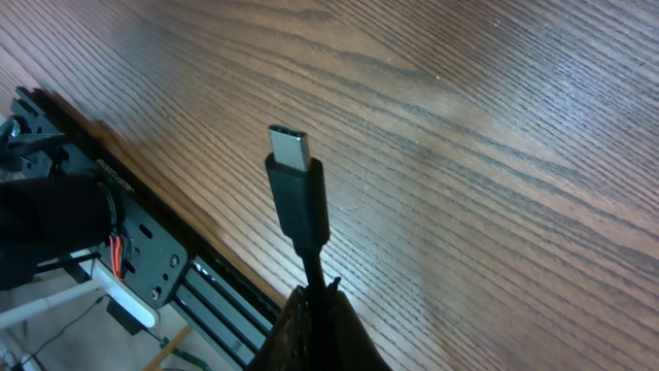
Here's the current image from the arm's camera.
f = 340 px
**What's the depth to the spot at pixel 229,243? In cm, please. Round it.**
I'd estimate 28 centimeters.

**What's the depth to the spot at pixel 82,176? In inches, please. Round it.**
Maybe 11 inches.

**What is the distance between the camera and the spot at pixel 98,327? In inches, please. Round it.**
Roughly 65 inches from the viewpoint.

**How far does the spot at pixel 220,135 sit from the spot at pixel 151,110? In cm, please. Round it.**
Straight line: 7 centimeters.

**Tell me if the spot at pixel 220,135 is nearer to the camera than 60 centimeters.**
Yes.

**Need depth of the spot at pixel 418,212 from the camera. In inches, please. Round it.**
9 inches, roughly.

